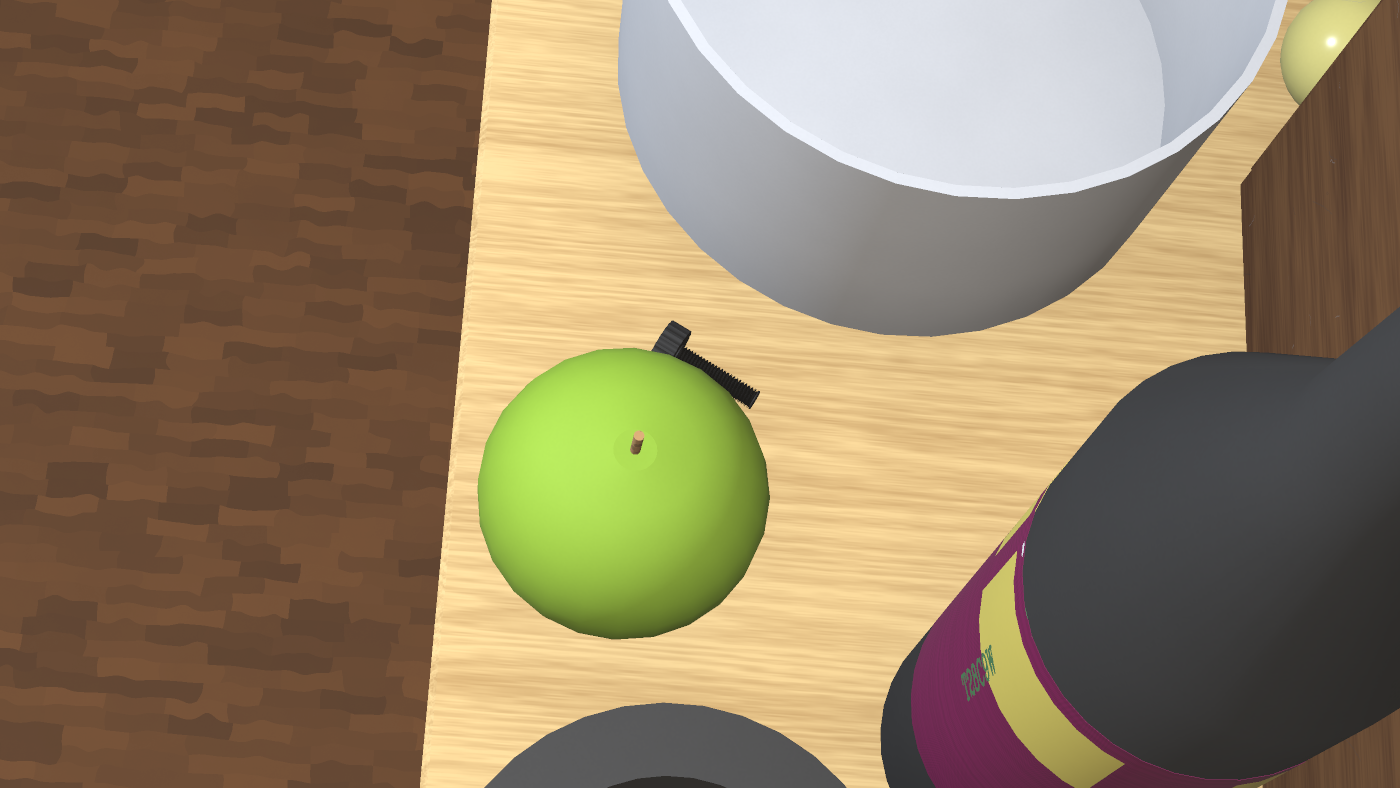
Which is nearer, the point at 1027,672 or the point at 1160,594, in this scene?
the point at 1160,594

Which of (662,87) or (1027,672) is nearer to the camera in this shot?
(1027,672)

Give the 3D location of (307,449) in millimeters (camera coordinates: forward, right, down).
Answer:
(1293, -227, 32)

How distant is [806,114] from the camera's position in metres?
0.65

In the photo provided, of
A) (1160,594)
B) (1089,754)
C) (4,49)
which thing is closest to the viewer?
(1160,594)

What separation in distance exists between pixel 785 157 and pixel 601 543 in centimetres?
10.5

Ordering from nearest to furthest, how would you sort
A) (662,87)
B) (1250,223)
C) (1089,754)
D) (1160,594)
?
(1160,594)
(1089,754)
(662,87)
(1250,223)

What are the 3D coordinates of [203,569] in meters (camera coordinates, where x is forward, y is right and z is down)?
(1.261, -0.280, 0.099)

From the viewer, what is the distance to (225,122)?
1359 millimetres

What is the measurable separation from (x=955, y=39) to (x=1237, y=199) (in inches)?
3.74

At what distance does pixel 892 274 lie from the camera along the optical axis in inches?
23.13

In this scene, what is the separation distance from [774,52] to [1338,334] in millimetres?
183

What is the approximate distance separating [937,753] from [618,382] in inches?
4.62

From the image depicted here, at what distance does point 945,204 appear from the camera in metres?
0.54

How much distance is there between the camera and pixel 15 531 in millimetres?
1256

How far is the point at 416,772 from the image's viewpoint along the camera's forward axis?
48.60 inches

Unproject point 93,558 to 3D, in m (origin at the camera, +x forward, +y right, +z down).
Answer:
(1.256, -0.340, 0.092)

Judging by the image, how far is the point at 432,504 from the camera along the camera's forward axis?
1.29m

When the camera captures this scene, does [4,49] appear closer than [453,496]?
No

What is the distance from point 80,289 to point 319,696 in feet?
0.93

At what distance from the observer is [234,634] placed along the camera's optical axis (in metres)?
1.25

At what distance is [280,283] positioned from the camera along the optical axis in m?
1.33

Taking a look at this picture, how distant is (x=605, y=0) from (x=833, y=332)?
12.1cm
